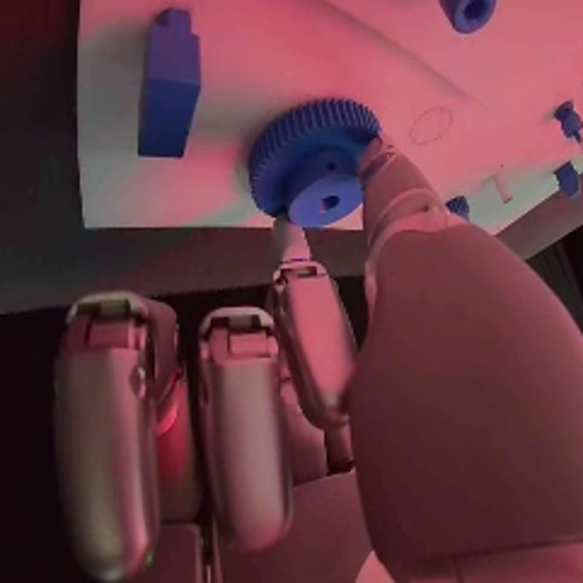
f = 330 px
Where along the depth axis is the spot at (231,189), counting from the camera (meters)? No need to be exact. It's about 0.14 m away.
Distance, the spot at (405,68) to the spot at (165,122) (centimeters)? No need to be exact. Around 8 cm.
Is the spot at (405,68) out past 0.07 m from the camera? Yes
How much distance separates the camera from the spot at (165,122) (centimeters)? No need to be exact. Roughly 7 cm from the viewpoint.
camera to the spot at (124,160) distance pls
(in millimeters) It's 113 mm away.
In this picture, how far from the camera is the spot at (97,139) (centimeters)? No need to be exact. 10 cm, roughly.
